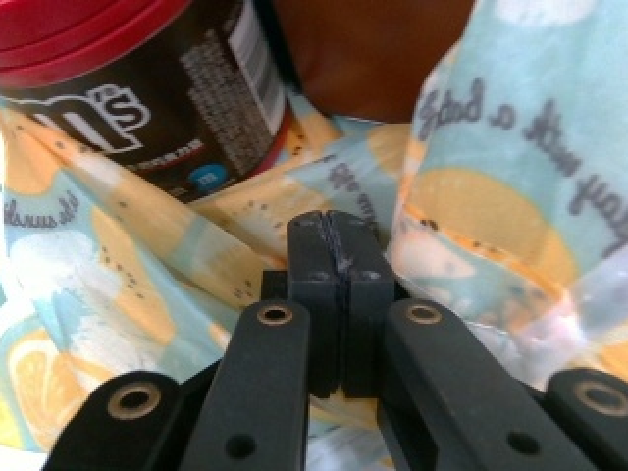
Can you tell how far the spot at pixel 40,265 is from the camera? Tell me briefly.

Depth: 4.4 inches.

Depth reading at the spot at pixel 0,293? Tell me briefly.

5.2 inches.

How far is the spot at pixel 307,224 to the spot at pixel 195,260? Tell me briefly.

Straight line: 1.5 inches.

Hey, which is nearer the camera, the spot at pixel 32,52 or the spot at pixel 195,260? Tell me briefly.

The spot at pixel 32,52.

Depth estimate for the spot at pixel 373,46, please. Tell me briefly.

Depth: 4.3 inches.

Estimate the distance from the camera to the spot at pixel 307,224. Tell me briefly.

Maybe 3.9 inches.

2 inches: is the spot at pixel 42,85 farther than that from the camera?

Yes

